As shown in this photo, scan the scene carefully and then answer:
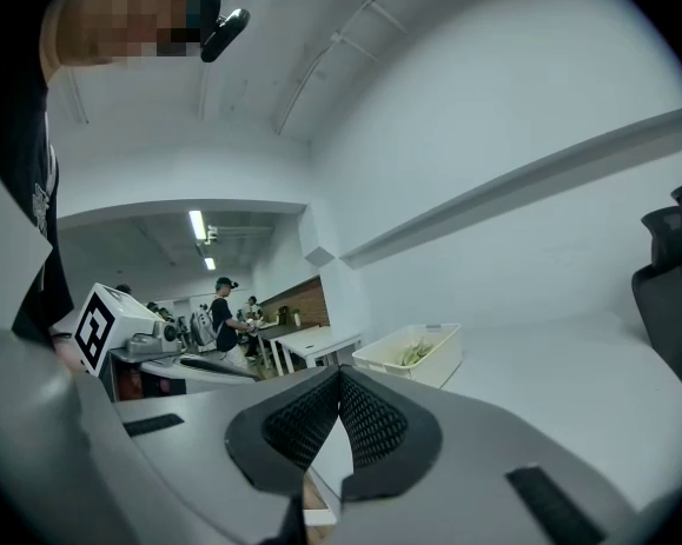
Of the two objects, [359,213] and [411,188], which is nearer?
[411,188]

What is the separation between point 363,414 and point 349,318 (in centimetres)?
167.9

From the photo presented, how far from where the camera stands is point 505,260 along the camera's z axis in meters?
0.78

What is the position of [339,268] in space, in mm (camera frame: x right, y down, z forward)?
(-12, -35, 1791)

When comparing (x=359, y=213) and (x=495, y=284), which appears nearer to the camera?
(x=495, y=284)

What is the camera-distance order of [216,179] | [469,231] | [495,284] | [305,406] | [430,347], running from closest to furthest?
[305,406] → [430,347] → [495,284] → [469,231] → [216,179]

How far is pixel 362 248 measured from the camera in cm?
163.3

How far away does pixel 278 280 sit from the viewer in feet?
11.72

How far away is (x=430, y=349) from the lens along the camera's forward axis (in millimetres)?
609

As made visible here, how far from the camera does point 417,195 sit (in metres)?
1.05

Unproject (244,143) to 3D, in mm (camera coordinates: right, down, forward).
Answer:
(-1084, -1463, 1612)

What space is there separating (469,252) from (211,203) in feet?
7.05

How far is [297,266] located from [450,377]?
100.23 inches

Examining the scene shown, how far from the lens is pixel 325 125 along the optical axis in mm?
1746

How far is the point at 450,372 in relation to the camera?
486 mm

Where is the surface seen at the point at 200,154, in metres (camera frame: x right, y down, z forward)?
(-1.416, -1.201, 1.339)

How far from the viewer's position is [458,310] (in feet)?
3.37

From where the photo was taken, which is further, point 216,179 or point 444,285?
point 216,179

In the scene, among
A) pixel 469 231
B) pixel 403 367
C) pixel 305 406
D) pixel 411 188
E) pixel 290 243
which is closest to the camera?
pixel 305 406

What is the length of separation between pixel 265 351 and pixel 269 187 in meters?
2.84

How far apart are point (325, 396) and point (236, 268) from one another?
6812mm

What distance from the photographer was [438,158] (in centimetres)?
89.7

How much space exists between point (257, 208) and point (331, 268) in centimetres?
103.3
